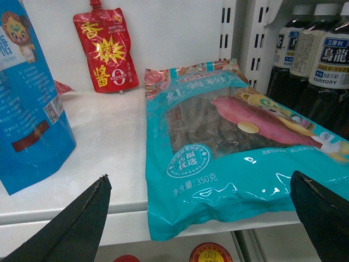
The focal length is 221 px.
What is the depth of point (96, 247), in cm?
8.6
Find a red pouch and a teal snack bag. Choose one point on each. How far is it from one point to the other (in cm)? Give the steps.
Red pouch: pixel (106, 48), depth ≈ 42.0 cm
Teal snack bag: pixel (234, 147), depth ≈ 19.9 cm
Offset across the image ≈ 26.2 cm
Depth offset = 42.0 − 19.9 = 22.1 cm
Distance = √(offset across the image² + depth offset²) = √(26.2² + 22.1²) = 34.3 cm
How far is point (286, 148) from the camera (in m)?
0.195
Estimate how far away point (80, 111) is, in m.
0.377
